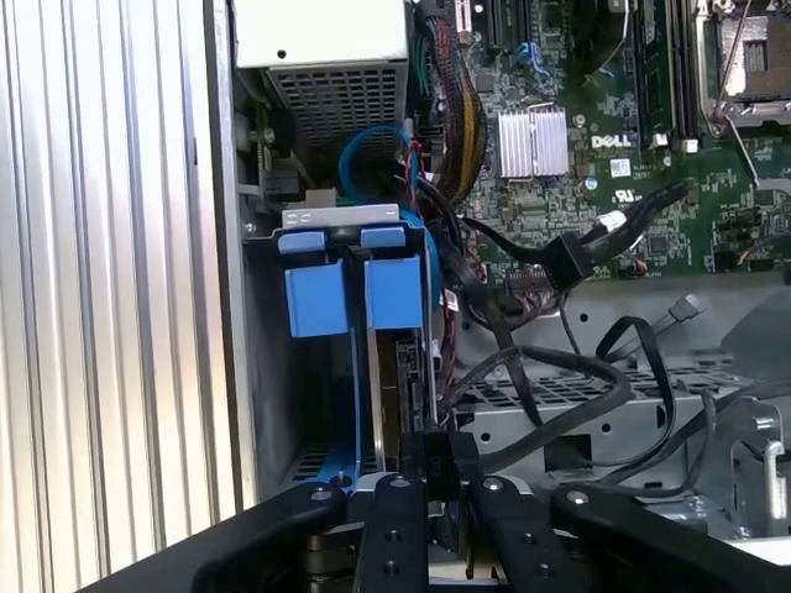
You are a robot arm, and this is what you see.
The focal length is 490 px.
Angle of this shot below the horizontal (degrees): 89
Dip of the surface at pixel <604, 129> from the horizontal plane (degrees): 3
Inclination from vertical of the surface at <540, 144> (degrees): 87
